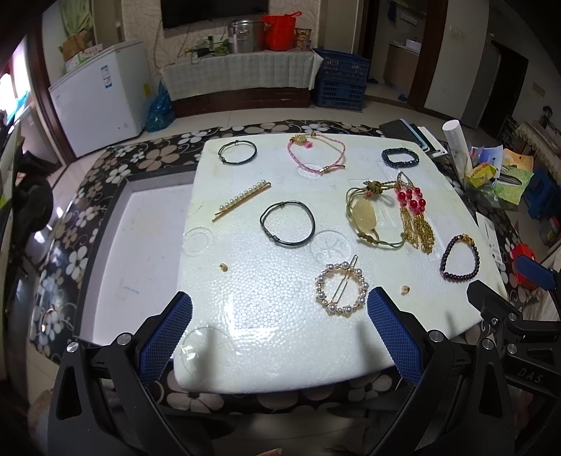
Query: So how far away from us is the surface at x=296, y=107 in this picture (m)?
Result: 1.536 metres.
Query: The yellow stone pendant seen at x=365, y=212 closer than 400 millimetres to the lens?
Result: yes
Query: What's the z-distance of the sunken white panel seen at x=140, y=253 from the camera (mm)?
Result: Depth: 267 millimetres.
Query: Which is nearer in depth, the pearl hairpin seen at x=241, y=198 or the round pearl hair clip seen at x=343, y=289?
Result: The nearer one is the round pearl hair clip.
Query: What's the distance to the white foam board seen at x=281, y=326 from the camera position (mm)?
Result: The depth is 136 millimetres.
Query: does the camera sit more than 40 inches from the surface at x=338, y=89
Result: yes
